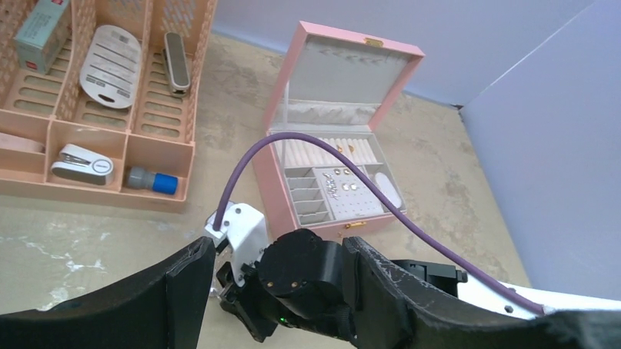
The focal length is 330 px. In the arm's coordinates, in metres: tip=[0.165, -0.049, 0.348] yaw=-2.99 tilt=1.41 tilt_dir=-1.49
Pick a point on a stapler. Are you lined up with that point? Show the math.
Stapler: pixel (82, 165)
Going straight down, the gripper lands at: (178, 338)
Error right in the picture ~ -0.157 m
Error up in the picture ~ 0.181 m
Picture right, in the arm's axes = (cos(yaw), sin(yaw)) = (cos(-2.99), sin(-2.99)) = (-0.989, -0.151)
Picture up, in the arm's axes = (-sin(yaw), cos(yaw)) = (0.151, -0.989)
Move = error right * picture right + error up * picture up = -0.157 * (-0.989, -0.151) + 0.181 * (0.151, -0.989) = (0.183, -0.155) m
Target = tip + move = (0.165, -0.049) + (0.183, -0.155) = (0.348, -0.204) m
Distance to move = sqrt(0.183**2 + (-0.155)**2) = 0.240 m
Lined up (within 0.02 m)? 0.240 >= 0.02, so no
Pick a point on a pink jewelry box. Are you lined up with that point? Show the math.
Pink jewelry box: pixel (348, 69)
Going straight down, the gripper lands at: (178, 338)
Error right in the picture ~ 0.157 m
Error up in the picture ~ 0.370 m
Picture right, in the arm's axes = (cos(yaw), sin(yaw)) = (cos(-2.99), sin(-2.99)) = (-0.989, -0.151)
Picture up, in the arm's axes = (-sin(yaw), cos(yaw)) = (0.151, -0.989)
Move = error right * picture right + error up * picture up = 0.157 * (-0.989, -0.151) + 0.370 * (0.151, -0.989) = (-0.099, -0.390) m
Target = tip + move = (0.165, -0.049) + (-0.099, -0.390) = (0.066, -0.439) m
Distance to move = sqrt((-0.099)**2 + (-0.390)**2) = 0.402 m
Lined up (within 0.02 m)? 0.402 >= 0.02, so no
